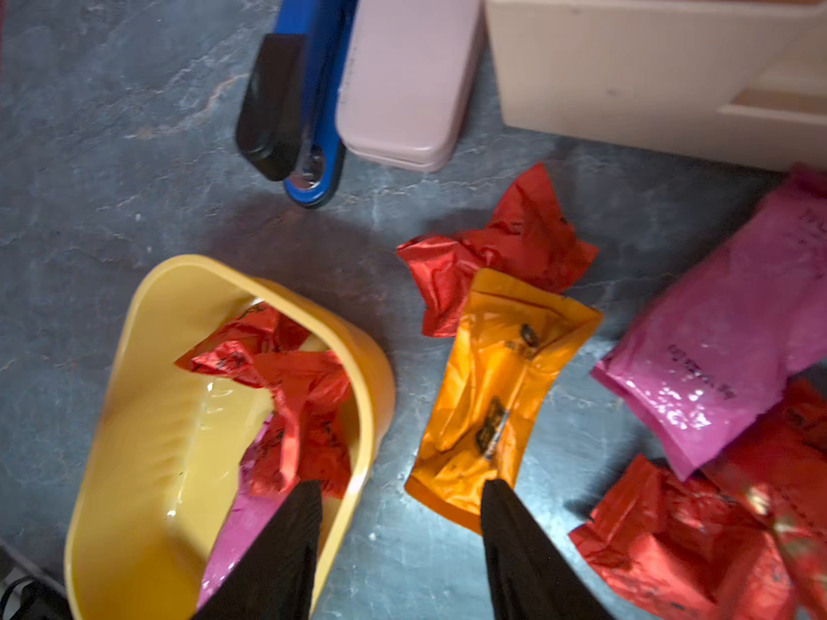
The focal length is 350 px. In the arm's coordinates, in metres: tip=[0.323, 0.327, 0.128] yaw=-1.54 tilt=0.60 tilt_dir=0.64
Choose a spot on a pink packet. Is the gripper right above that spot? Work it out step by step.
Pink packet: pixel (792, 289)
Spot straight below the gripper: (462, 413)
Offset right in the image ~ 0.123 m
Offset up in the image ~ 0.058 m
Image right, in the arm's axes = (cos(yaw), sin(yaw)) = (cos(-1.54), sin(-1.54)) = (0.031, -1.000)
Image up, in the arm's axes = (-sin(yaw), cos(yaw)) = (1.000, 0.031)
Move = offset right * image right + offset up * image up = 0.123 * (0.031, -1.000) + 0.058 * (1.000, 0.031) = (0.062, -0.121) m
Goal = tip + move = (0.323, 0.327) + (0.062, -0.121) = (0.385, 0.206) m
Length of the move = sqrt(0.062**2 + (-0.121)**2) = 0.136 m
Lined up (within 0.02 m)? 0.136 >= 0.02, so no
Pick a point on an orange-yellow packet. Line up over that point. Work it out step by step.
Orange-yellow packet: pixel (523, 330)
Spot straight below the gripper: (462, 413)
Offset right in the image ~ 0.030 m
Offset up in the image ~ 0.042 m
Image right, in the arm's axes = (cos(yaw), sin(yaw)) = (cos(-1.54), sin(-1.54)) = (0.031, -1.000)
Image up, in the arm's axes = (-sin(yaw), cos(yaw)) = (1.000, 0.031)
Move = offset right * image right + offset up * image up = 0.030 * (0.031, -1.000) + 0.042 * (1.000, 0.031) = (0.043, -0.029) m
Goal = tip + move = (0.323, 0.327) + (0.043, -0.029) = (0.366, 0.298) m
Length of the move = sqrt(0.043**2 + (-0.029)**2) = 0.052 m
Lined up before the move (within 0.02 m)? 0.052 >= 0.02, so no
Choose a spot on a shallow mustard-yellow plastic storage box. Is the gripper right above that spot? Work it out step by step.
Shallow mustard-yellow plastic storage box: pixel (179, 424)
Spot straight below the gripper: (462, 413)
Offset right in the image ~ -0.210 m
Offset up in the image ~ -0.029 m
Image right, in the arm's axes = (cos(yaw), sin(yaw)) = (cos(-1.54), sin(-1.54)) = (0.031, -1.000)
Image up, in the arm's axes = (-sin(yaw), cos(yaw)) = (1.000, 0.031)
Move = offset right * image right + offset up * image up = -0.210 * (0.031, -1.000) + (-0.029) * (1.000, 0.031) = (-0.036, 0.209) m
Goal = tip + move = (0.323, 0.327) + (-0.036, 0.209) = (0.287, 0.536) m
Length of the move = sqrt((-0.036)**2 + 0.209**2) = 0.212 m
Lined up (within 0.02 m)? 0.212 >= 0.02, so no
